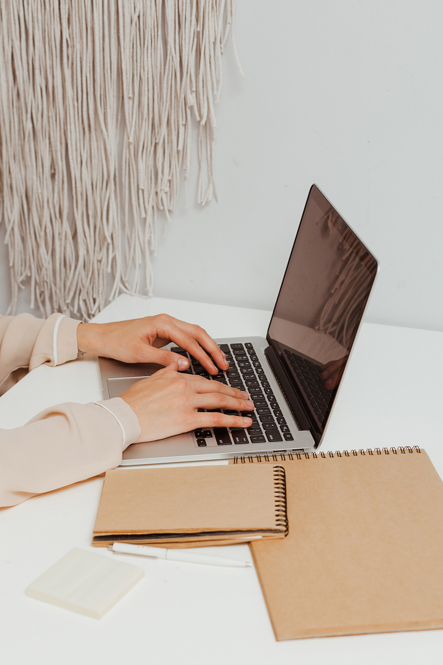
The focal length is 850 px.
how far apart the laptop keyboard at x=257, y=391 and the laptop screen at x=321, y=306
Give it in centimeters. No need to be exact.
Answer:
13 cm
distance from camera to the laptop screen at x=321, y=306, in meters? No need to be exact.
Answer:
0.99 m
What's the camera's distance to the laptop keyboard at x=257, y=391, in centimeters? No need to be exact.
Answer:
101 cm
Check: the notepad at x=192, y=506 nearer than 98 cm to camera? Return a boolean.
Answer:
true
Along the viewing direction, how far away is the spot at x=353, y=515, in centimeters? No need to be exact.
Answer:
79 cm
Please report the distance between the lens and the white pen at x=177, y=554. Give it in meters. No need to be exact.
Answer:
0.75 m
